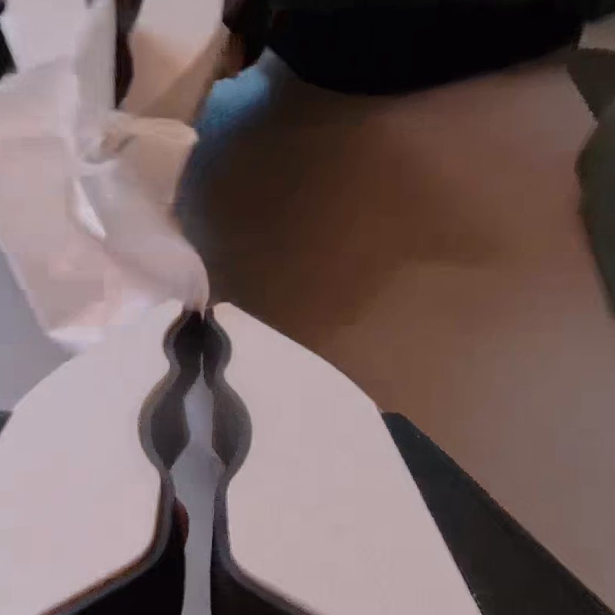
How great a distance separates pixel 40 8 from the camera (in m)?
0.16

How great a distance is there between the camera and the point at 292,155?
29.6 centimetres

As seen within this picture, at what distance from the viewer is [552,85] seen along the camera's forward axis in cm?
36.2

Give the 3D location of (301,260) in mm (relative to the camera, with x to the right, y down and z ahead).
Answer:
(-6, -17, 250)

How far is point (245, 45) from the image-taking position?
0.706ft

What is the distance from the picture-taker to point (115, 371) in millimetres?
98

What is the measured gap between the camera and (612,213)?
26.8 centimetres

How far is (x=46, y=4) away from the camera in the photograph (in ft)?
0.52

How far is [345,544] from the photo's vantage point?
0.07 metres

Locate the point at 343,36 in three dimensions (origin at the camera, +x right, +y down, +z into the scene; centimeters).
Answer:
(1.3, -13.7, 33.7)

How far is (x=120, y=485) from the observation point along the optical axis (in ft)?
0.25
